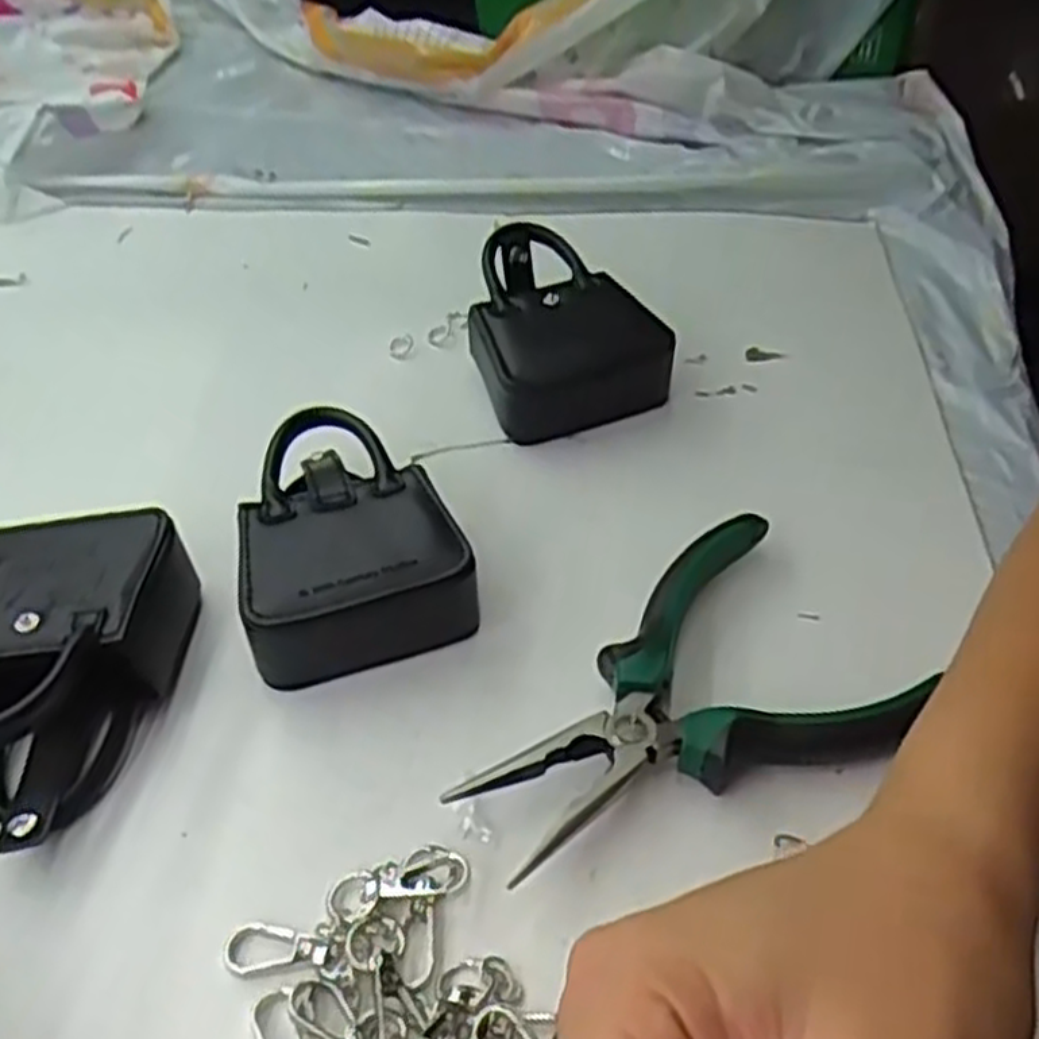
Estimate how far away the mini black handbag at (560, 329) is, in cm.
44.2
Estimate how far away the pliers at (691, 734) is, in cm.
31.1
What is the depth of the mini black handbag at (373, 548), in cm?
35.9
